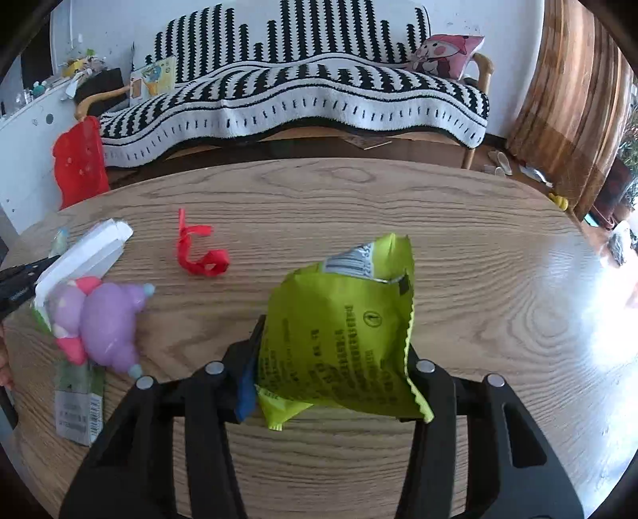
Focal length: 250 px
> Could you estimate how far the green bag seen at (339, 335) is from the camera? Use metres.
0.075m
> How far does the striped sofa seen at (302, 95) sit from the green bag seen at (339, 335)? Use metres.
0.725m
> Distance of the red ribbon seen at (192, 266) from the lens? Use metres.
0.152m
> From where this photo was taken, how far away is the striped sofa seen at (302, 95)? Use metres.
0.592m
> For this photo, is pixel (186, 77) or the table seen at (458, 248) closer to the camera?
The table seen at (458, 248)
